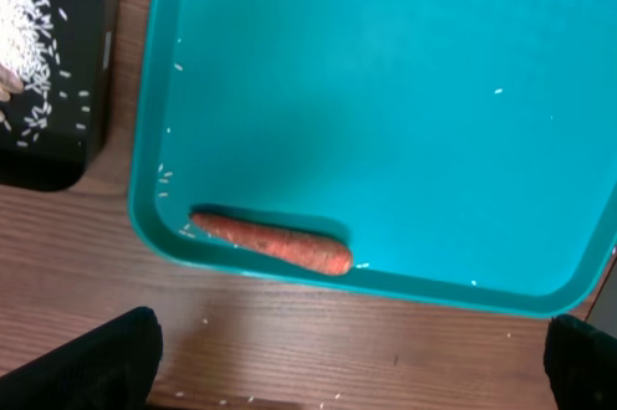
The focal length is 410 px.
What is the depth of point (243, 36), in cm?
27.7
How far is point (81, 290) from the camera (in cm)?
32.0
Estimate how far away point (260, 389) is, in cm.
38.0
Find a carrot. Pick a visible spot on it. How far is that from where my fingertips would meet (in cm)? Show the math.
Where the fingertips would meet: pixel (350, 330), depth ≈ 9.5 cm
Carrot: pixel (307, 250), depth ≈ 31.0 cm
Forward = object depth − fingertip depth = 31.0 − 9.5 = 21.5 cm
Right of the fingertips ≈ -3.5 cm
Down from the fingertips ≈ 1.4 cm
Distance = √(forward² + right² + down²) = √(21.5² + (-3.5)² + 1.4²) = 21.8 cm
